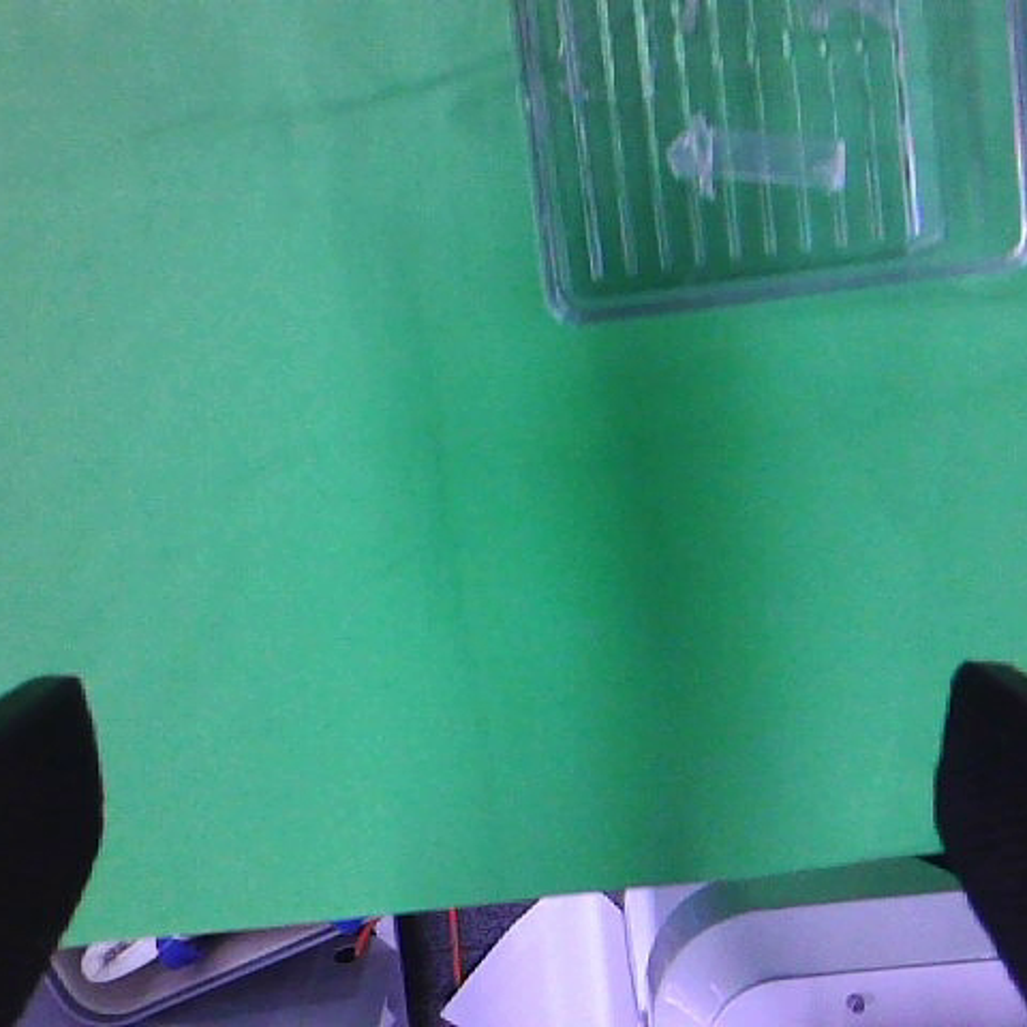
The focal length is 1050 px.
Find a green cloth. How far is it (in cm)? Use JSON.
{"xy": [448, 598], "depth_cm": 35.5}
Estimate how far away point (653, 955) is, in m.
0.643
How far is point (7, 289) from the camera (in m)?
0.346
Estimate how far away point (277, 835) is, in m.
0.366
